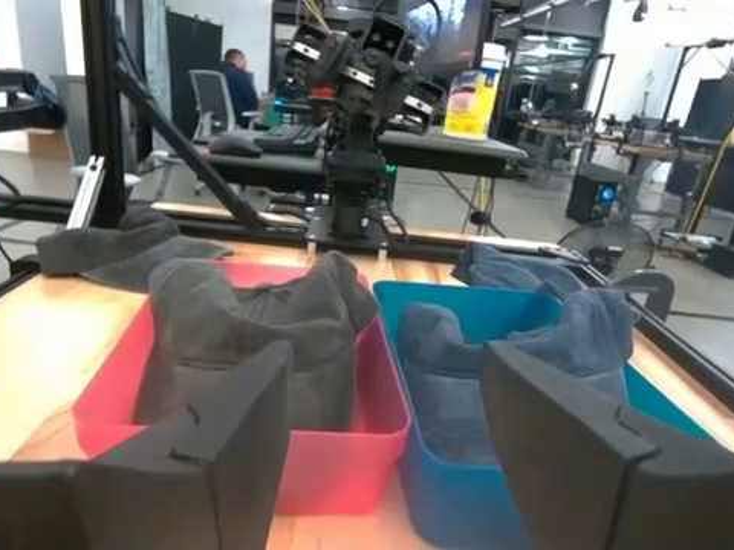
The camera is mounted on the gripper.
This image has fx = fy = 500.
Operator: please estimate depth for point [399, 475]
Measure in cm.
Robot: Around 34 centimeters.
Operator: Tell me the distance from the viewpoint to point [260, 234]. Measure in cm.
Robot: 76 centimeters.
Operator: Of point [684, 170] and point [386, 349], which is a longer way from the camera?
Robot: Point [684, 170].
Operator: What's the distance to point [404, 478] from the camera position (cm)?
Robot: About 31 centimeters from the camera.
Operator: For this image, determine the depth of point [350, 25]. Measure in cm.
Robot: Around 57 centimeters.
